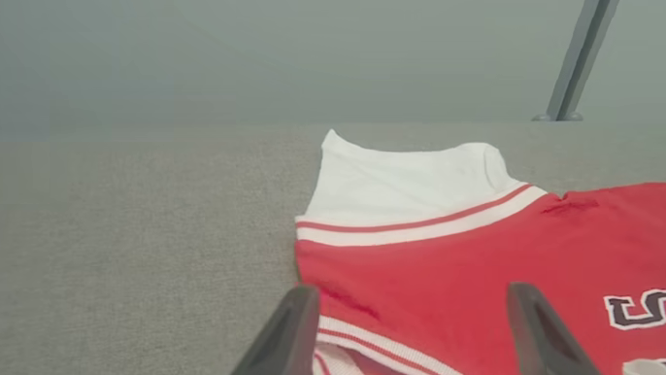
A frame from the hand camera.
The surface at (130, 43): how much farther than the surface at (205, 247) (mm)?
379 millimetres

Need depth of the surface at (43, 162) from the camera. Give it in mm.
314 millimetres

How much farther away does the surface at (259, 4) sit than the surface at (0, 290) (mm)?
410 millimetres

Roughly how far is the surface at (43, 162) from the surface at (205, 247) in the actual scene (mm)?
133 millimetres

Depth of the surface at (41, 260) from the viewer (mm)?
233 millimetres

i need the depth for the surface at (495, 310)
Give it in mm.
204 millimetres

